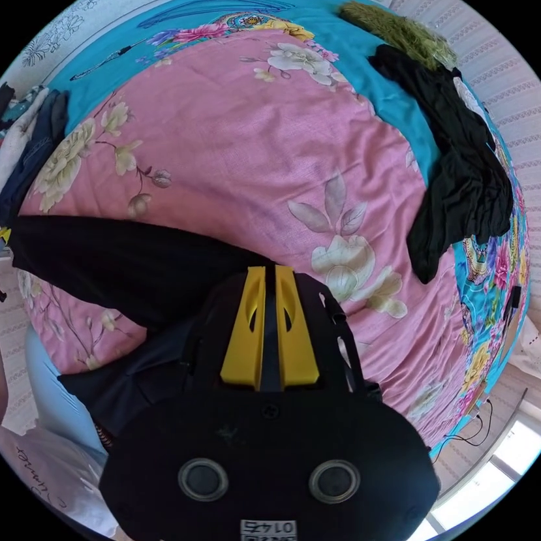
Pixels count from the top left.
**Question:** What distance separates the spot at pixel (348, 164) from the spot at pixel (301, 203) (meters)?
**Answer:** 0.092 m

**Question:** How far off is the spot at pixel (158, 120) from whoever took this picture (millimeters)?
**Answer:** 184 mm

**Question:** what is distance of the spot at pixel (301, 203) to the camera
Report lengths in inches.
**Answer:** 8.5 in

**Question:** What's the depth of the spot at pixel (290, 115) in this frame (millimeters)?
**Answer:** 197 mm

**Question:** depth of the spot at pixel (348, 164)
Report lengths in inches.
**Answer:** 8.4 in

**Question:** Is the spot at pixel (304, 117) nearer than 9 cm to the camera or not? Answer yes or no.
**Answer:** no

